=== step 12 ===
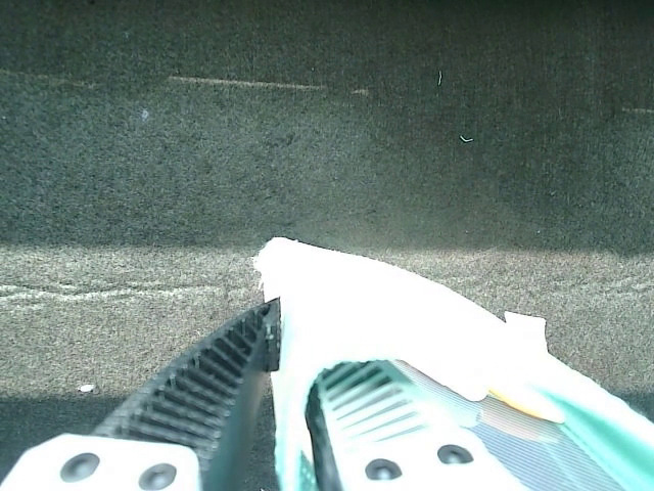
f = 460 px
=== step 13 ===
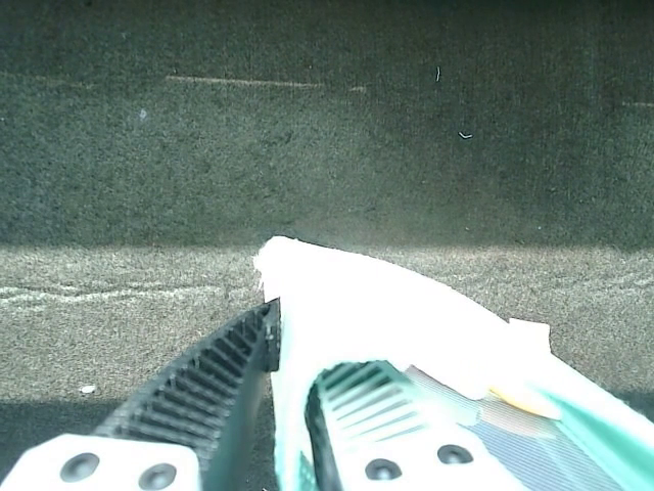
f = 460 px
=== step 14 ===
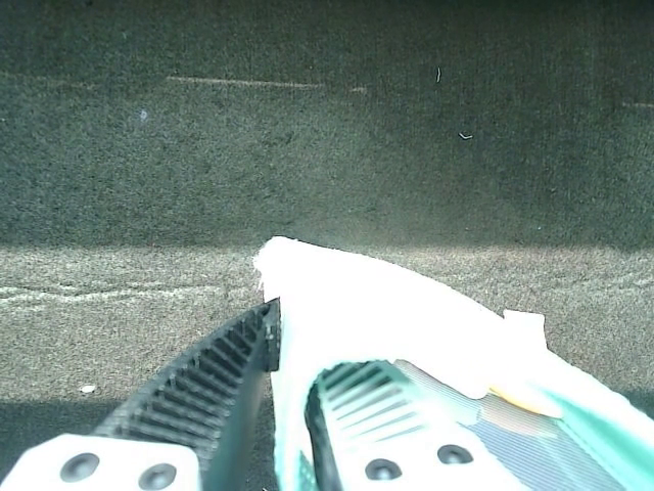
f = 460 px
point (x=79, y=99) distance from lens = 7.8 in
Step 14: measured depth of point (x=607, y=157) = 8.8 in
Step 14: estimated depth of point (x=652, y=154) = 8.9 in
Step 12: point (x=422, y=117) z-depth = 8.5 in
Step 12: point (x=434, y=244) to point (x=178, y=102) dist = 5.4 in
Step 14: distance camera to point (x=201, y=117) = 8.0 in
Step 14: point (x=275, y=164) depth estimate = 8.3 in
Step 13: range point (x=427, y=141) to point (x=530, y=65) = 2.2 in
